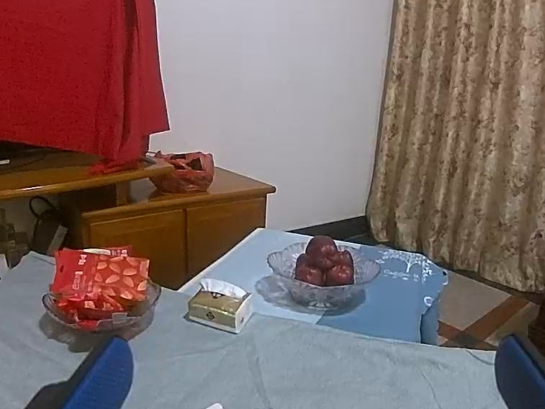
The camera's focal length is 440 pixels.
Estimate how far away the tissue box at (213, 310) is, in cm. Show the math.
True size: about 13.4 cm
Opposite edges: (188, 308), (250, 314)
Size in the image = sqrt((250 - 188)^2 + (314 - 308)^2) = 62 px
Depth = focal length * true size / size in the image = 440 * 13.4 / 62 = 95.1 cm
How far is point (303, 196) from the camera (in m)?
2.638
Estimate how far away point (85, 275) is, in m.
0.822
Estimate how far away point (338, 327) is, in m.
0.946
